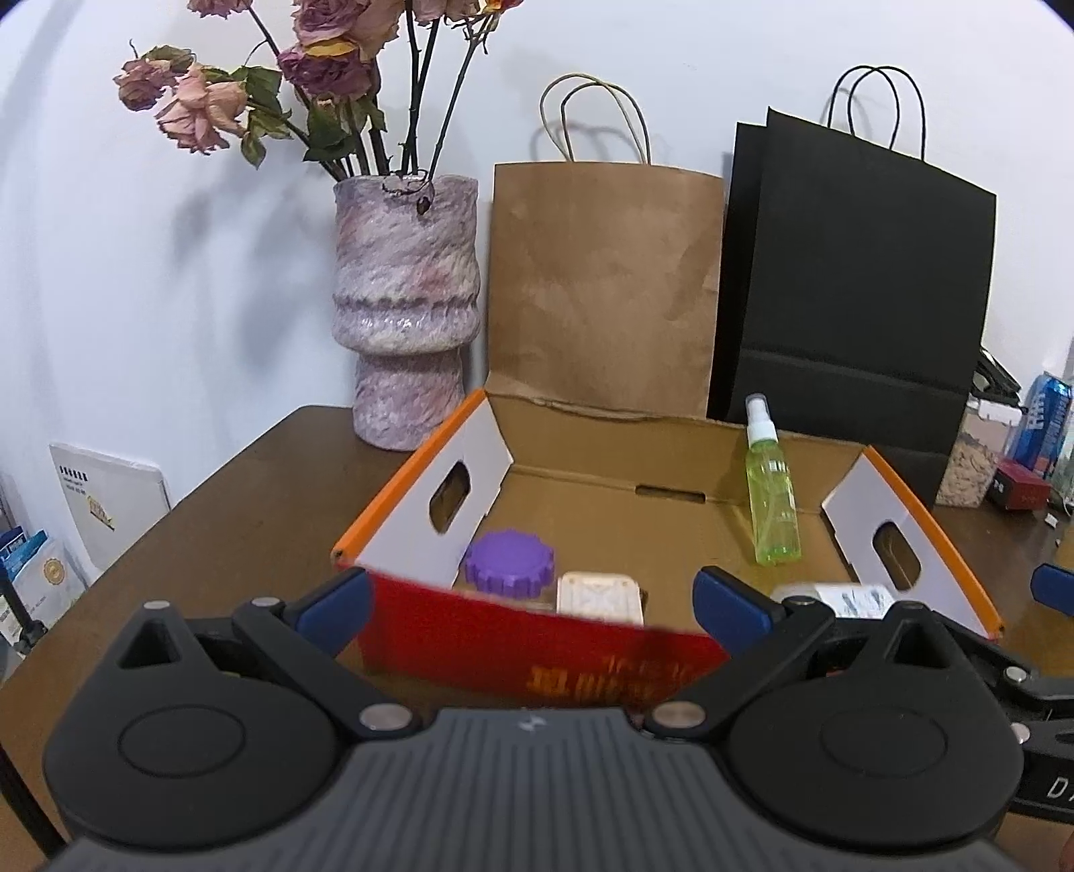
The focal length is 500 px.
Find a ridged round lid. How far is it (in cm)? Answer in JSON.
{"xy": [509, 560], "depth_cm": 29.1}
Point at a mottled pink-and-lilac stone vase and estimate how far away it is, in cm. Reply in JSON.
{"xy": [406, 302], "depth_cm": 37.4}
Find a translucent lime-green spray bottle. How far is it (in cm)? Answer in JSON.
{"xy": [771, 496], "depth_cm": 31.6}
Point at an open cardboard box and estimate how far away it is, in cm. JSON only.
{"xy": [604, 469], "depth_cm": 40.9}
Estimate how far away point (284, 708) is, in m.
0.056
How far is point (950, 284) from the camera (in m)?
0.309
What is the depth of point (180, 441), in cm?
62.7
